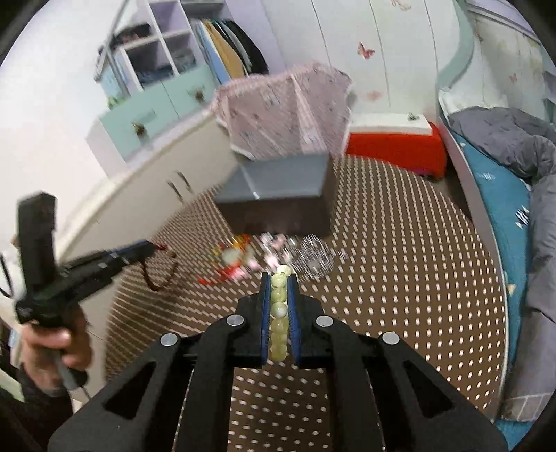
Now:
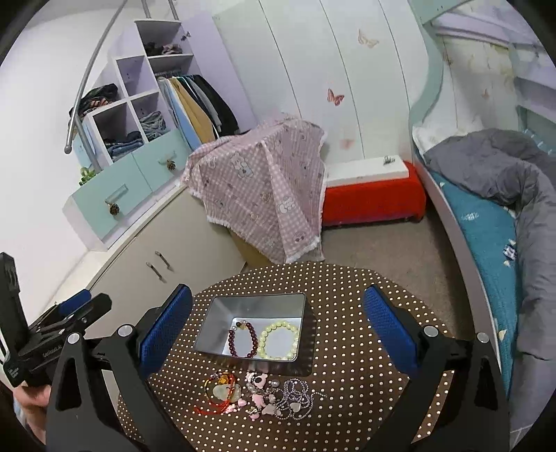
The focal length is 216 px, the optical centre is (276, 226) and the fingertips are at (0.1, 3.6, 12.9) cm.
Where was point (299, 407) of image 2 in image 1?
[317, 264]
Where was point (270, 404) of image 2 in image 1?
[285, 264]
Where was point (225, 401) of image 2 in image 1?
[234, 265]
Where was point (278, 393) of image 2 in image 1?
[295, 253]
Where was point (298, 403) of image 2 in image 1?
[316, 260]
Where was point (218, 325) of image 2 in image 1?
[241, 189]
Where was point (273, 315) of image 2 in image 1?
[296, 185]
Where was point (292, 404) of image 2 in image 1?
[310, 261]
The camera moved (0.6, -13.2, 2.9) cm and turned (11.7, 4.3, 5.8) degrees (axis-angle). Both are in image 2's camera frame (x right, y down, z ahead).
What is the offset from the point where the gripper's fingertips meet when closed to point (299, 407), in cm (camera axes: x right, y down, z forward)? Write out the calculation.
Match in image 1: (317, 264)
Lens distortion: too large to triangulate
Depth by eye: about 18.7 cm
Right of the camera: about 2.6 cm
Down from the camera: about 21.3 cm
Offset = (right, down, depth) - fingertips = (2.6, 21.3, 18.7) - (0.1, 3.6, 12.9) = (2.5, 17.7, 5.8) cm
If I closed now, would that point be between the fingertips? no
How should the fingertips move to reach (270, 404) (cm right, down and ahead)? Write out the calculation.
Match in image 1: (285, 264)
Lens distortion: too large to triangulate
Depth by eye: about 19.9 cm
Right of the camera: about -0.8 cm
Down from the camera: about 22.0 cm
Offset = (right, down, depth) - fingertips = (-0.8, 22.0, 19.9) - (0.1, 3.6, 12.9) = (-0.9, 18.4, 7.0) cm
If I closed now, would that point be between the fingertips? no
